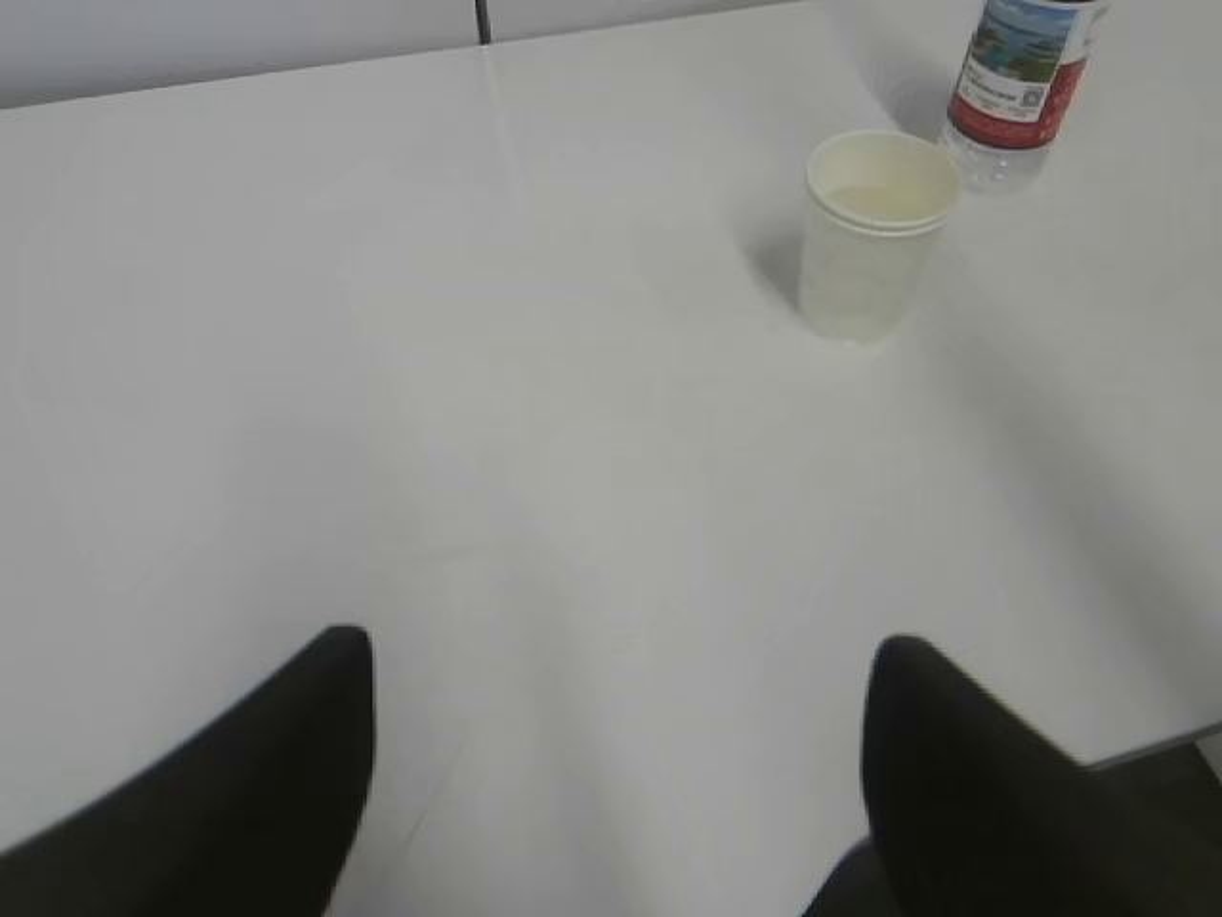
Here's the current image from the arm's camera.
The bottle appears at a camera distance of 51.1 centimetres.
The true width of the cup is 5.9 centimetres.
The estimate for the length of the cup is 10.4 centimetres.
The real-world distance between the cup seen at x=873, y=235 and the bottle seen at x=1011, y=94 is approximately 16.1 centimetres.
